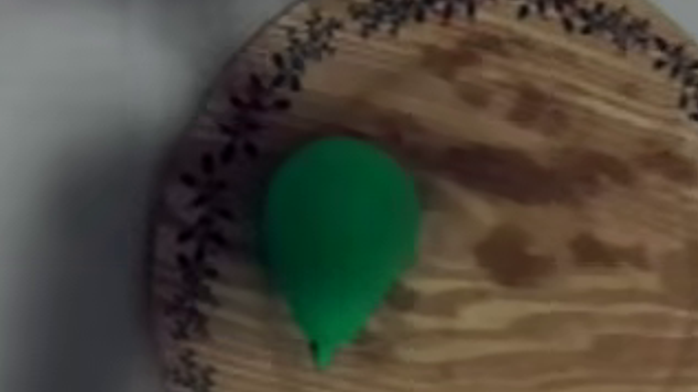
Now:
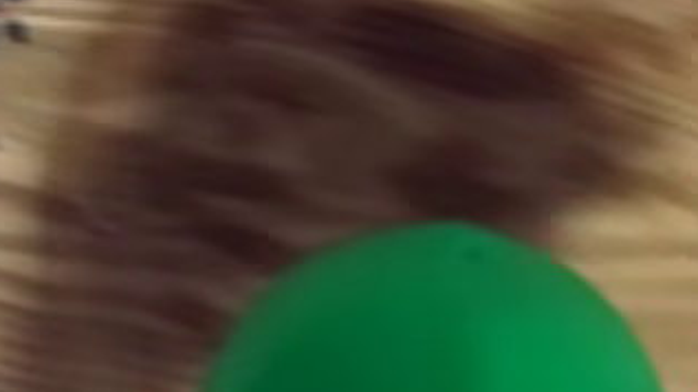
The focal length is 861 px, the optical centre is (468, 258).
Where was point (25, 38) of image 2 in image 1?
[255, 153]
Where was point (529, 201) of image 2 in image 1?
[549, 264]
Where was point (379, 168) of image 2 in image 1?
[462, 243]
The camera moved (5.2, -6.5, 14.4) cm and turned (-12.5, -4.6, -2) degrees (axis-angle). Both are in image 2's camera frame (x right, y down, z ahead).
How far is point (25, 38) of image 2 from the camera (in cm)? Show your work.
Match in image 1: (255, 153)
Lens distortion: too large to triangulate
Depth ≈ 18.8 cm
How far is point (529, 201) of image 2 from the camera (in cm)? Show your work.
Match in image 1: (549, 264)
Lens distortion: small
Corrected for the turn = (549, 264) rotated by (12.5, 4.6, 2) degrees = (625, 77)
Disparity in y = 77 - 201 = -124 px
Pixels from centre = 77 - 258 = -181 px
Depth = (focal length * move down - pixels from centre * move ahead) / disparity = (861 * (-6.5) - (-181) * 14.4) / (-124) = (-5596.5 - (-2606.4)) / (-124) = -2990.1 / (-124) = 24.1 cm
